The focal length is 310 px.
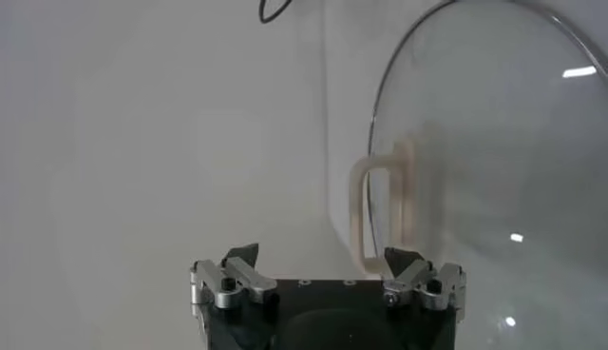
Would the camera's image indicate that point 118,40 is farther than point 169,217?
No

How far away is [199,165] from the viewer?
0.591 m

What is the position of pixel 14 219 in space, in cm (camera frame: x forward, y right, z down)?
(56.9, -53.5, 7.9)

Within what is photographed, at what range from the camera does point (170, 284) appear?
25.04 inches

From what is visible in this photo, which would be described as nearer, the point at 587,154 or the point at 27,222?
the point at 587,154

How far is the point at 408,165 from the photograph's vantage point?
0.275 meters

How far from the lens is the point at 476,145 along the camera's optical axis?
0.646ft

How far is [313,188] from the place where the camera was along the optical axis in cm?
63.1

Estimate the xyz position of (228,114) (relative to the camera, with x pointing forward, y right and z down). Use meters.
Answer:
(0.579, -0.143, -0.114)

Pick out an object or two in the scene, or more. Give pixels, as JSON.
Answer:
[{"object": "glass lid", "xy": [495, 162]}]

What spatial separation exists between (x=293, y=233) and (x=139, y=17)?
1.568ft

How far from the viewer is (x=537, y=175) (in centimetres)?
15.6

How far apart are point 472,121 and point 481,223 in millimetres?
65

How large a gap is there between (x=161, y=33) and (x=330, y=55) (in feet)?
0.962

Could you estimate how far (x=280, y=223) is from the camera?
638 mm

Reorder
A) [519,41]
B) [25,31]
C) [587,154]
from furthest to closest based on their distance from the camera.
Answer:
[25,31] → [519,41] → [587,154]

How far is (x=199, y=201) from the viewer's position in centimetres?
60.7

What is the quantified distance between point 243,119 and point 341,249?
33.6cm
